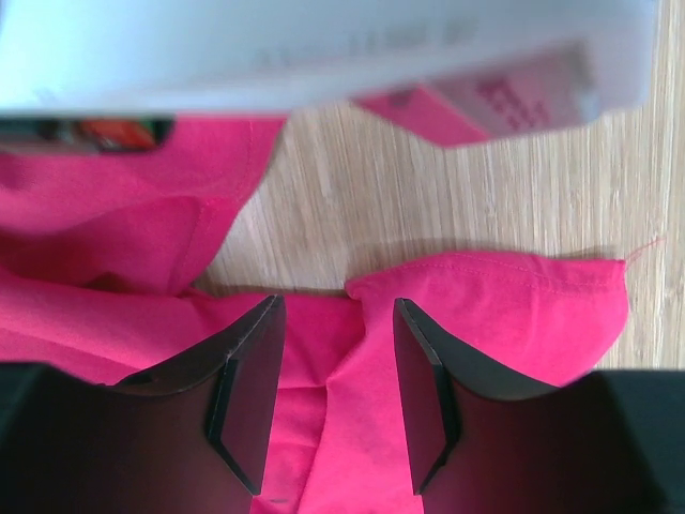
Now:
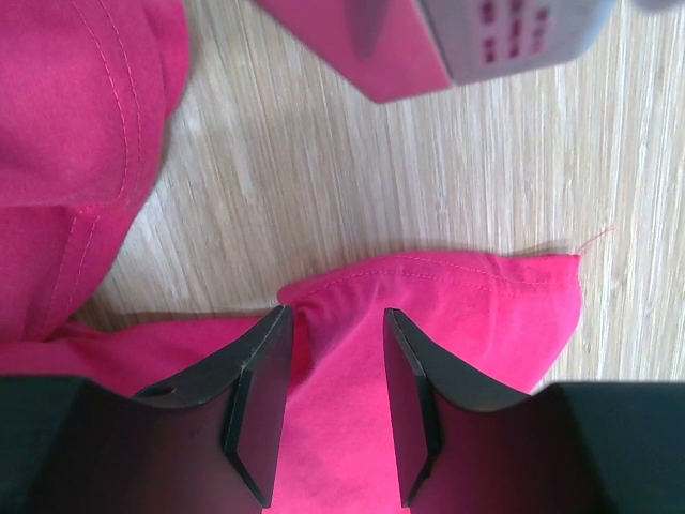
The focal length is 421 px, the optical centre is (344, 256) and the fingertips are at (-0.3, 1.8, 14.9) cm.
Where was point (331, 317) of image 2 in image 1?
[384, 299]
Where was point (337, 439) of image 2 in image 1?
[389, 406]
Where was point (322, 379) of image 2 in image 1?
[378, 351]
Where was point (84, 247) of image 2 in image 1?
[206, 230]
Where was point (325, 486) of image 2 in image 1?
[378, 446]
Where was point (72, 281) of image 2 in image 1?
[196, 255]
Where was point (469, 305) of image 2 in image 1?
[512, 299]
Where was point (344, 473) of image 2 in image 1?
[394, 438]
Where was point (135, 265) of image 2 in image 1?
[239, 247]
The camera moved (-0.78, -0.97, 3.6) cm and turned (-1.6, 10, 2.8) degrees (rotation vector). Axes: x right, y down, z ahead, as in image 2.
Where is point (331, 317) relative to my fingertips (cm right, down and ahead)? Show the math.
In image 1: (384, 299)
Lens distortion: small
With the camera's turn undone = (384, 299) rotated by (1.6, -10, -2.8) degrees = (312, 287)
Parallax in y = 287 - 317 = -30 px
Pixels from centre = 287 - 256 = 31 px
Depth = (focal length · move down - pixels from centre · move ahead) / parallax = (421 · (-0.97) - 31 · 3.6) / (-30) = (-408.37 - 111.6) / (-30) = -519.97 / (-30) = 17.3 cm
Right of the camera = (x - centre x) · depth / focal length = (331 - 344) · 17.3 / 421 = -0.5 cm
Down from the camera = (y - centre y) · depth / focal length = (317 - 256) · 17.3 / 421 = 2.5 cm
From the fingertips = (right, down, depth) - fingertips = (-0.5, 2.5, 17.3) - (-0.3, 1.8, 14.9) = (-0.2, 0.7, 2.4) cm
If I closed now, would that point be between the fingertips? no
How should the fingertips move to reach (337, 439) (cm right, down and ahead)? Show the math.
In image 1: (389, 406)
Lens distortion: small
With the camera's turn undone = (389, 406) rotated by (1.6, -10, -2.8) degrees = (322, 392)
Parallax in y = 392 - 439 = -47 px
Pixels from centre = 392 - 256 = 136 px
Depth = (focal length · move down - pixels from centre · move ahead) / parallax = (421 · (-0.97) - 136 · 3.6) / (-47) = (-408.37 - 489.6) / (-47) = -897.97 / (-47) = 19.1 cm
Right of the camera = (x - centre x) · depth / focal length = (337 - 344) · 19.1 / 421 = -0.3 cm
Down from the camera = (y - centre y) · depth / focal length = (439 - 256) · 19.1 / 421 = 8.3 cm
From the fingertips = (right, down, depth) - fingertips = (-0.3, 8.3, 19.1) - (-0.3, 1.8, 14.9) = (0.0, 6.5, 4.2) cm
If I closed now, would that point be between the fingertips? no
